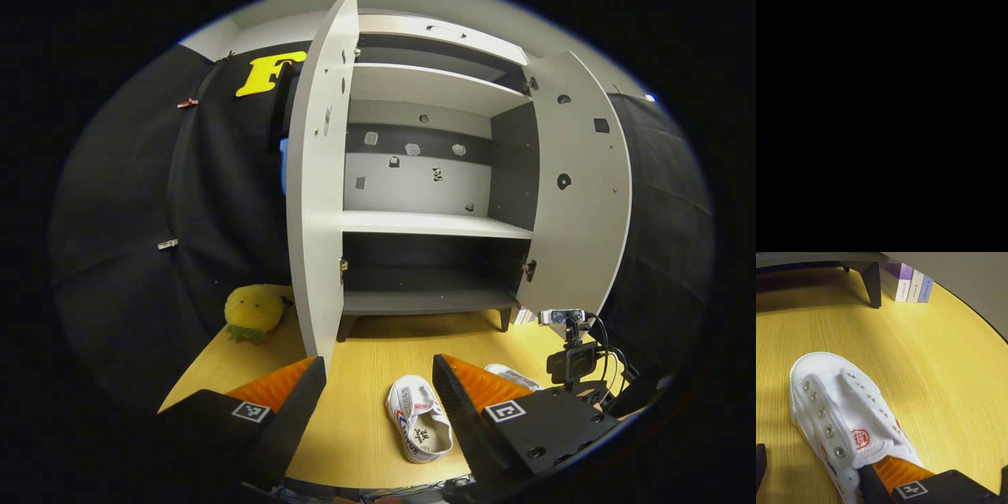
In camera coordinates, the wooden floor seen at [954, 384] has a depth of 10.4 in.
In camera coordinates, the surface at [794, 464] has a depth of 5.8 in.
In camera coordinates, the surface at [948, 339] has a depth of 13.1 in.
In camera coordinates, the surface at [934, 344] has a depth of 12.3 in.
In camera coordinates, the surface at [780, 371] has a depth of 8.1 in.
